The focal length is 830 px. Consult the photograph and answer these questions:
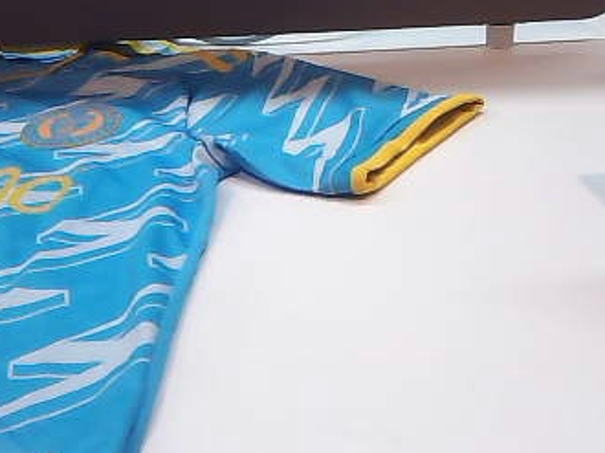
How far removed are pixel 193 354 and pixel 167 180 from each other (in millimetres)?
188

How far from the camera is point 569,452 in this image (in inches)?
12.60

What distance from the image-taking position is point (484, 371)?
36.4cm

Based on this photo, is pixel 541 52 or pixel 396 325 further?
pixel 541 52

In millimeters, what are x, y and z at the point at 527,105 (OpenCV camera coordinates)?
(171, -92, 631)

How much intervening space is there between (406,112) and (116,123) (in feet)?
0.729

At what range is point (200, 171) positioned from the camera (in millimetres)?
554

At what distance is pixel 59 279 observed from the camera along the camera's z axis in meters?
0.452

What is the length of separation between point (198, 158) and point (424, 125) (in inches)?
6.36

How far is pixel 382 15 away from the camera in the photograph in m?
0.712

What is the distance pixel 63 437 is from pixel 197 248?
15.1 cm

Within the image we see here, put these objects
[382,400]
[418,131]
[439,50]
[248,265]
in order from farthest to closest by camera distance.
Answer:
1. [439,50]
2. [418,131]
3. [248,265]
4. [382,400]

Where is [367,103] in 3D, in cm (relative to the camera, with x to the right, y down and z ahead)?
(5.0, -9.5, 64.2)

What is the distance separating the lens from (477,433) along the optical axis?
33.1 cm

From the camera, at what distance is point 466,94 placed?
2.044 ft

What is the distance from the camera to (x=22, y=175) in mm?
574

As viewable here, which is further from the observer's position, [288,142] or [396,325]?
[288,142]

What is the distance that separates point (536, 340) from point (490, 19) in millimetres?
409

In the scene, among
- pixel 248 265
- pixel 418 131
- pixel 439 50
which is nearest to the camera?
pixel 248 265

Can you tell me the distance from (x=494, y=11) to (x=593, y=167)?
233 mm

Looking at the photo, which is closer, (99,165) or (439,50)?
(99,165)

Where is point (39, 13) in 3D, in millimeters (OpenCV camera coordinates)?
(-226, -183, 719)

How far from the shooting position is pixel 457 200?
50.6cm
